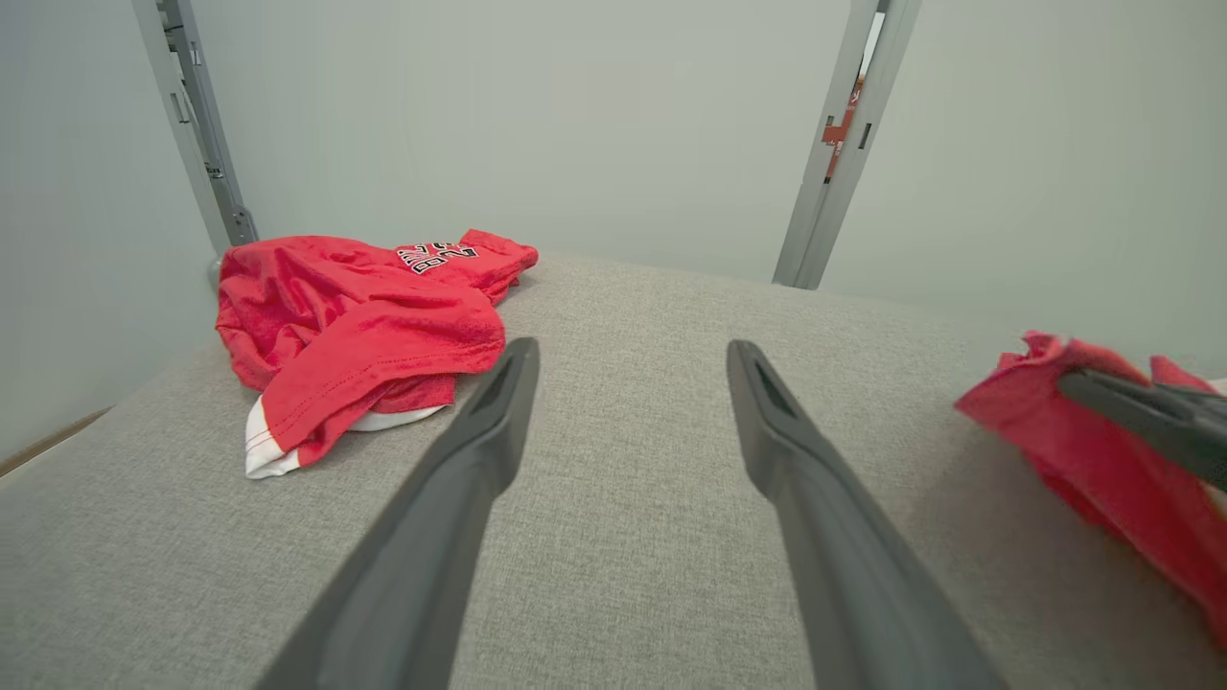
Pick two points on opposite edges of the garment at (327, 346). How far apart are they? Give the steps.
Real size ≈ 15.0 cm
Edge pixels: (232, 366), (495, 311)
Apparent size = sqrt((495 - 232)^2 + (366 - 311)^2) = 269 px
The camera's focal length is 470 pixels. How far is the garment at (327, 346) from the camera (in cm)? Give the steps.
Depth = focal length * real size / apparent size = 470 * 15.0 / 269 = 26.2 cm
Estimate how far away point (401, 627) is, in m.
0.053
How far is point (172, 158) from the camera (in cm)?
55.4
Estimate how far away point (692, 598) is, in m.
0.193
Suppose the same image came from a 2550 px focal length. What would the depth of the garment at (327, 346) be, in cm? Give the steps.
Depth = focal length * real size / apparent size = 2550 * 15.0 / 269 = 142.2 cm
